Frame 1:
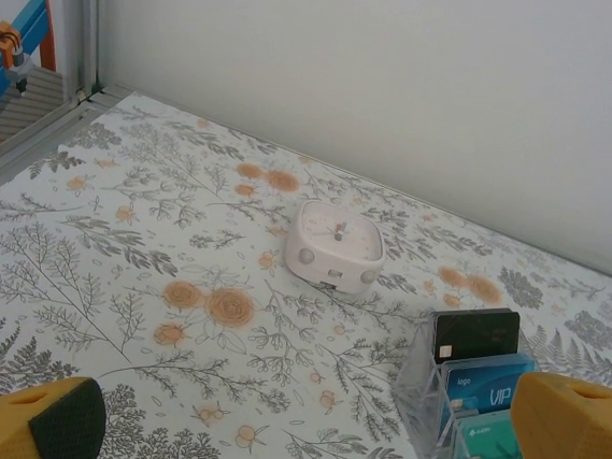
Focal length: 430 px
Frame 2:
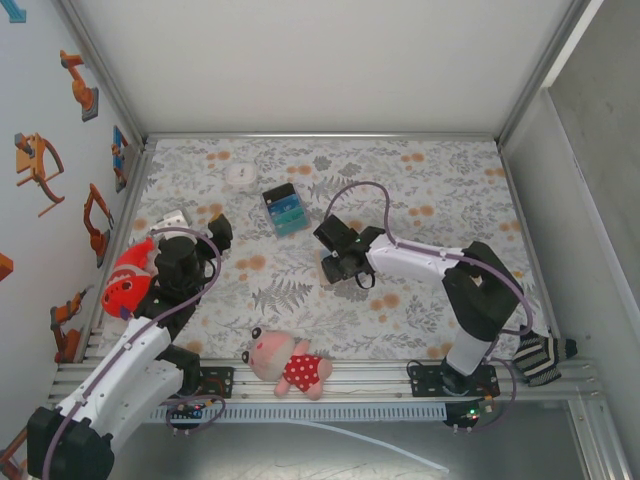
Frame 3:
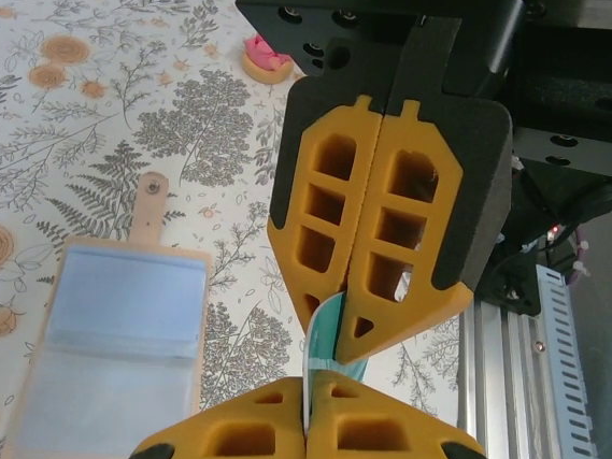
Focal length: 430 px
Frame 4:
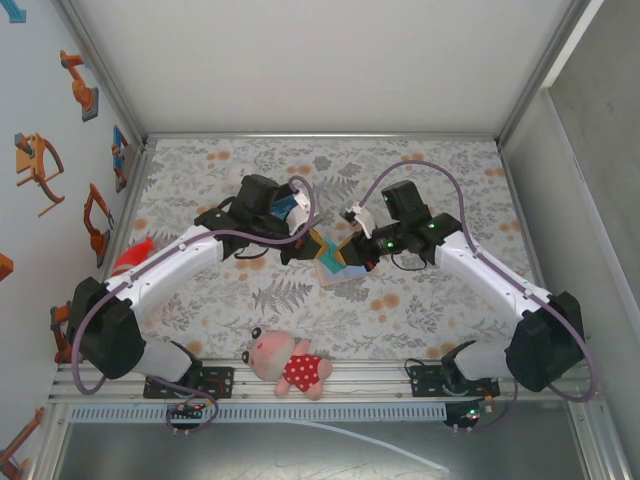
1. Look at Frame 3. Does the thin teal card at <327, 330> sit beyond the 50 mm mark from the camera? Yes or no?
Yes
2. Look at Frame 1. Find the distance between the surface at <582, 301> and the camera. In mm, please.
528
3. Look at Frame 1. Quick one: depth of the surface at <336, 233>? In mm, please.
413
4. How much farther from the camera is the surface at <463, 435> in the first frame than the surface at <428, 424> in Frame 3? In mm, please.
213
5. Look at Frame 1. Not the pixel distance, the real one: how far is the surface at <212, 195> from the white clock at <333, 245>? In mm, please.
147
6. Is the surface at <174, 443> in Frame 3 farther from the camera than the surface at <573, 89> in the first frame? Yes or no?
No
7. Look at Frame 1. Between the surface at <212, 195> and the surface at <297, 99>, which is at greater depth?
surface at <297, 99>
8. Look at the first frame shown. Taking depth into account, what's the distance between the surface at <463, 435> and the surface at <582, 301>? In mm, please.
347
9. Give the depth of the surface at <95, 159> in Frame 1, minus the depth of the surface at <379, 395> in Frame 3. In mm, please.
355
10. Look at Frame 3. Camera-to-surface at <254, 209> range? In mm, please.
372
